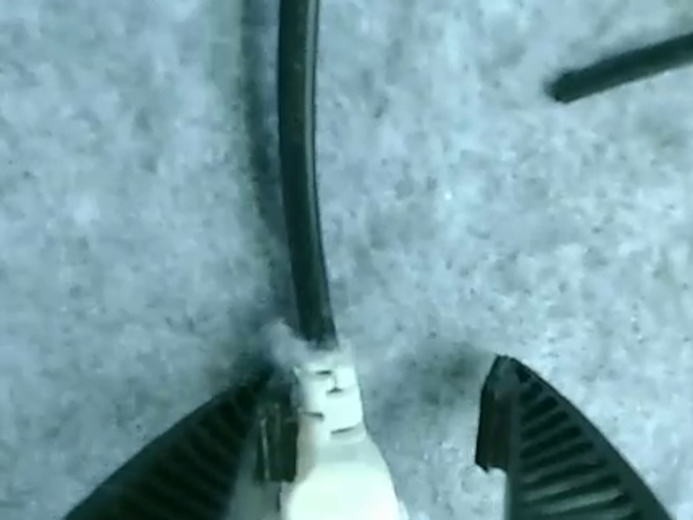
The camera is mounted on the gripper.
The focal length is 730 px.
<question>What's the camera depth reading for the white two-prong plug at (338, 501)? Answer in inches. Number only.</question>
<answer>4.5</answer>
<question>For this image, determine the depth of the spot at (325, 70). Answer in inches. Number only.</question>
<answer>3.9</answer>
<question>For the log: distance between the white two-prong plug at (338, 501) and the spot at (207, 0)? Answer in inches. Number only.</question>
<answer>3.0</answer>
